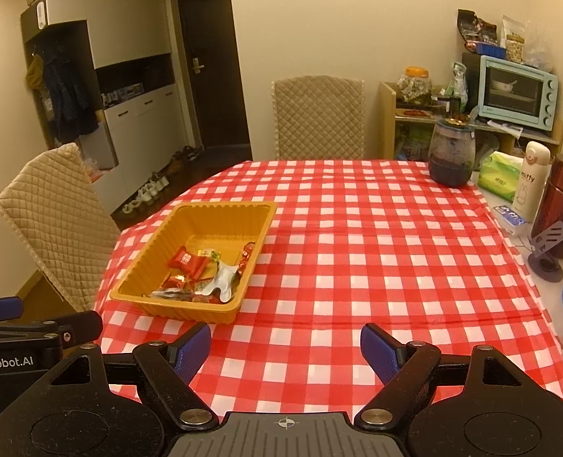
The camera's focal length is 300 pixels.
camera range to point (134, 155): 2.47 metres
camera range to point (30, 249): 0.73 metres
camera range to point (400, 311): 0.41 metres
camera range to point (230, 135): 3.44 metres
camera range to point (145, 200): 2.44 metres
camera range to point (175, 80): 3.01 metres
